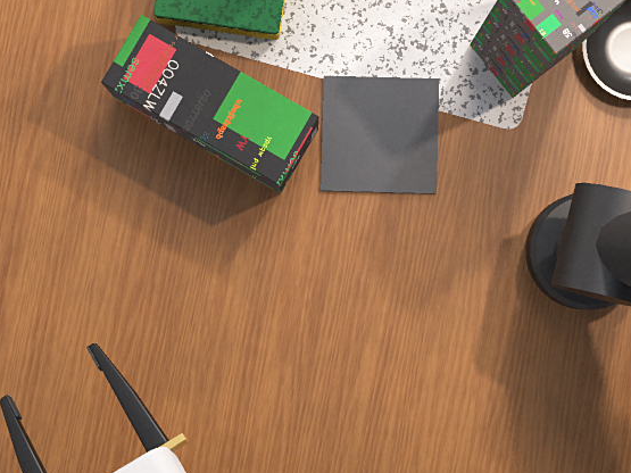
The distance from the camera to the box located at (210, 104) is 1.20 metres.
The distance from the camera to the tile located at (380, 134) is 1.29 metres.
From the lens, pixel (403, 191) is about 1.29 metres away.
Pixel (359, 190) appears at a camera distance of 1.29 metres.
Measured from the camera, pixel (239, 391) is 1.28 metres away.
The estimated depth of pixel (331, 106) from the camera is 1.29 metres.
